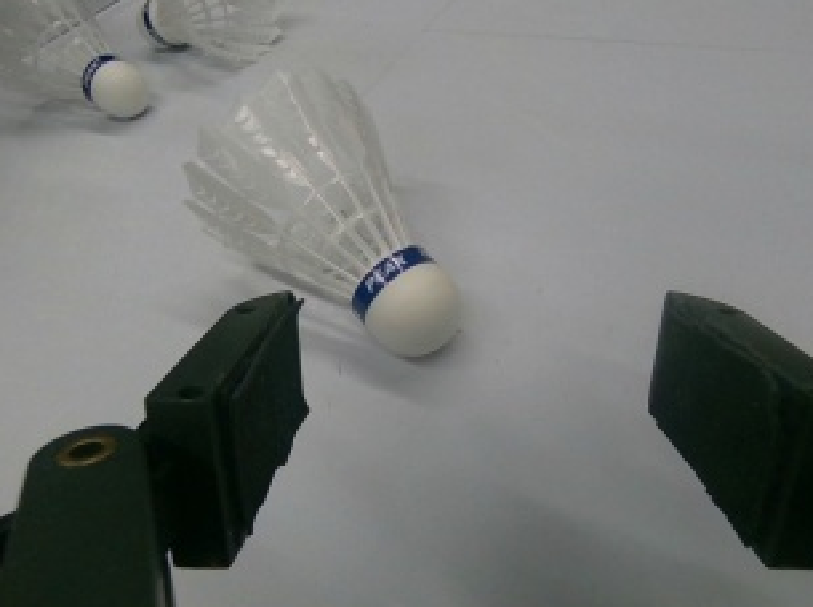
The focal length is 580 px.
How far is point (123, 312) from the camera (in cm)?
19.2
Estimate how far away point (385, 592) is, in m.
0.123
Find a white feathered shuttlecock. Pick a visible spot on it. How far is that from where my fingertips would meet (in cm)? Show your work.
Where the fingertips would meet: pixel (476, 350), depth ≈ 11.2 cm
White feathered shuttlecock: pixel (217, 25), depth ≈ 32.4 cm
Ahead = object depth − fingertip depth = 32.4 − 11.2 = 21.2 cm
Right of the fingertips ≈ -12.9 cm
Down from the fingertips ≈ -17.1 cm
Distance = √(ahead² + right² + down²) = √(21.2² + (-12.9)² + (-17.1)²) = 30.1 cm
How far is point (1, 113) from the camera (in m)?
0.310
